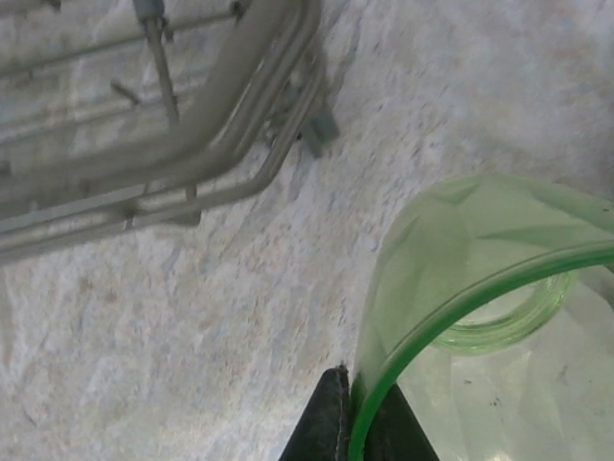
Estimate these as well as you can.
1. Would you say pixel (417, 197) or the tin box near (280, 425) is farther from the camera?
I don't see a tin box.
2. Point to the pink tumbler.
This image doesn't seem to have a pink tumbler in it.
